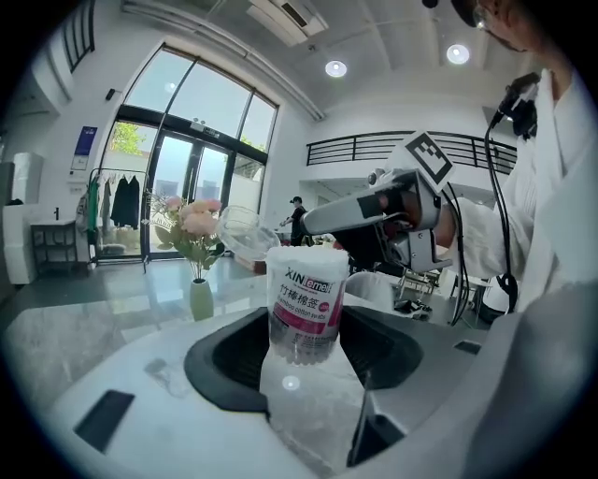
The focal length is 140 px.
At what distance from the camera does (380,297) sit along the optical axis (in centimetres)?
63.3

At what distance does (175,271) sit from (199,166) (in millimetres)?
1996

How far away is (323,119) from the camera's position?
3772mm

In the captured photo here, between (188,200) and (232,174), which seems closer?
(188,200)

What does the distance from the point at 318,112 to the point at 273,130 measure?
1.65 m

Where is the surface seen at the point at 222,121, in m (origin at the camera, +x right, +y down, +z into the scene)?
(-1.717, -2.550, 2.288)

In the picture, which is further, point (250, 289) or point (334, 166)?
point (334, 166)

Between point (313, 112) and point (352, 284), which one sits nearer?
point (352, 284)

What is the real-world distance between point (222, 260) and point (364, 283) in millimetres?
2815

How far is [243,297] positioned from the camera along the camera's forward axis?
17.86 inches

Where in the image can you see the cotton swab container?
(304, 300)

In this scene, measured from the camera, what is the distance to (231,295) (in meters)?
0.45

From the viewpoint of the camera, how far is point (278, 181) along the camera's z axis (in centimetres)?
359.7

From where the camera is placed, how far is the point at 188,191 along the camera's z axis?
2.17 metres

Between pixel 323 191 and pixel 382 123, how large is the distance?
3079 mm

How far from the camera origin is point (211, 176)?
246.7 centimetres

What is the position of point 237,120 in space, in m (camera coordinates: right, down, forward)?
(-1.498, -2.761, 2.542)

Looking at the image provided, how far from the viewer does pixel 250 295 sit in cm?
47.7
